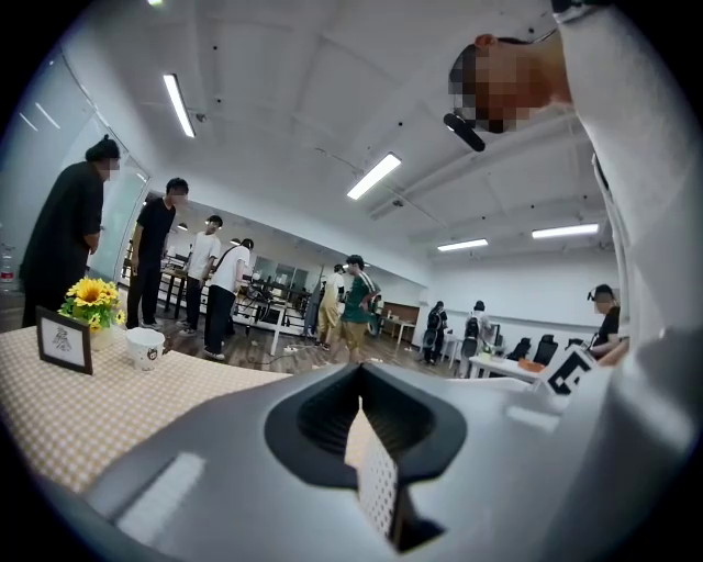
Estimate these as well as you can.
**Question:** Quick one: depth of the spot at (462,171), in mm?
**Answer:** About 2056 millimetres.

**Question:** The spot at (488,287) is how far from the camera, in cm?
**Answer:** Roughly 376.1 centimetres.

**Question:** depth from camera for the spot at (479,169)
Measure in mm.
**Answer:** Its depth is about 1827 millimetres.

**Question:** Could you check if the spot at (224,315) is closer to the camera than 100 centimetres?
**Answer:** no

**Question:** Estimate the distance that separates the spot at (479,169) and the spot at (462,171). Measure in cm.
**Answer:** Approximately 27.7 centimetres.

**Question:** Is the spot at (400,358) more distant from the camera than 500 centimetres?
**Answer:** no

